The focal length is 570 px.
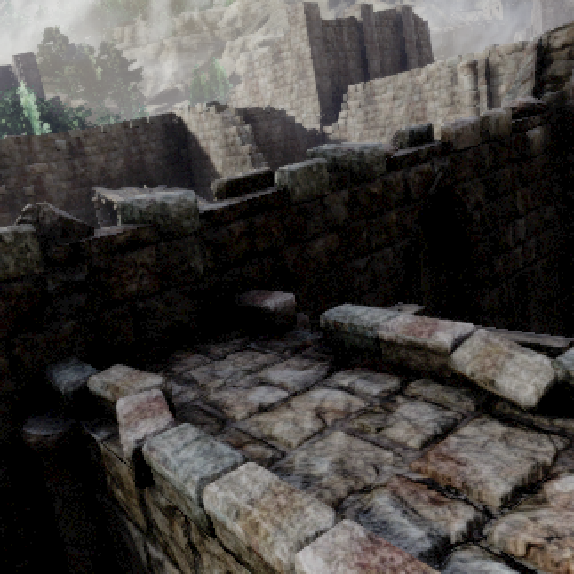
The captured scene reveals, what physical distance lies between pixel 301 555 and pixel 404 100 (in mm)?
29718

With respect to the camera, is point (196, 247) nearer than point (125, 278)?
No

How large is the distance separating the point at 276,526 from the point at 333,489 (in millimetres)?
660

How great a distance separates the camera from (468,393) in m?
3.34

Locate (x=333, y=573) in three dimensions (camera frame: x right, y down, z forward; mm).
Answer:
(134, 881, 1777)

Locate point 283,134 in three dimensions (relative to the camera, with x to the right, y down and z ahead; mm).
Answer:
(-324, -8520, 31842)

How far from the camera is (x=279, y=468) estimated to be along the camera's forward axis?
285 centimetres

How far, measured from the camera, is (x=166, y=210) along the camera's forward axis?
178 inches

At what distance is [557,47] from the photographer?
10471 millimetres

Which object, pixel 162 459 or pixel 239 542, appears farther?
pixel 162 459

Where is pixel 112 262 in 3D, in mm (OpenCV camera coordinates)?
(-1381, -196, 4352)

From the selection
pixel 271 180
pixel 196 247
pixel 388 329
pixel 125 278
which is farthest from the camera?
pixel 271 180

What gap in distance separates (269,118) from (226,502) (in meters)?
30.6

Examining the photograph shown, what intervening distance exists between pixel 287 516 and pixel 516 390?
151 centimetres

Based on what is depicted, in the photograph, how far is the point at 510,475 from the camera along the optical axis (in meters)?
2.58

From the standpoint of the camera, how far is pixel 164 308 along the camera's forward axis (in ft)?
15.4

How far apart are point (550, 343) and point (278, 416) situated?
2.25 meters

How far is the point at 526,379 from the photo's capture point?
302 cm

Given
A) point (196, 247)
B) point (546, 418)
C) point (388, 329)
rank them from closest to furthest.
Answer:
point (546, 418) < point (388, 329) < point (196, 247)

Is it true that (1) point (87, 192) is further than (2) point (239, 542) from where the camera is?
Yes

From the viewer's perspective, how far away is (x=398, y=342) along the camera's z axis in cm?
374

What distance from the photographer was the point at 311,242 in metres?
5.85

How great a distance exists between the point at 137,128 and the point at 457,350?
81.7 feet
